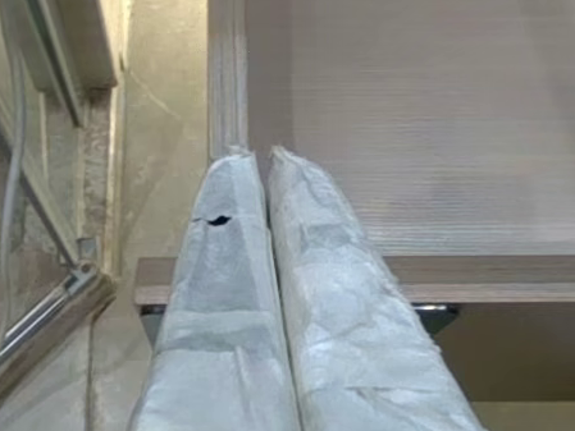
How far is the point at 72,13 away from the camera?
23.54 inches

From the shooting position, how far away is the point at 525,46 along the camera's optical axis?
0.503 meters

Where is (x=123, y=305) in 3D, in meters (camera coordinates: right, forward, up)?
(-0.139, 0.676, -0.075)

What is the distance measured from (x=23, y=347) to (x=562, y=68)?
0.418 m

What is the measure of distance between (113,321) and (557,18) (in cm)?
39.7

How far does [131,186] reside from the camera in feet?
2.356

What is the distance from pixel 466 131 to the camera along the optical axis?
0.477 metres

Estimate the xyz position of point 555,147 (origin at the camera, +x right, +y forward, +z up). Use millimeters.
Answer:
(141, 476, 36)

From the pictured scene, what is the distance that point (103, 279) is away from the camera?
25.62 inches

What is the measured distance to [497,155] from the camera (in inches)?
18.60

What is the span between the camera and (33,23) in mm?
544

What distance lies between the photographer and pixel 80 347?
0.659m

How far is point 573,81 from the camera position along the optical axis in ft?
1.630

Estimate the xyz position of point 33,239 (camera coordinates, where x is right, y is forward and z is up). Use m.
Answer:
(-0.204, 0.642, -0.020)
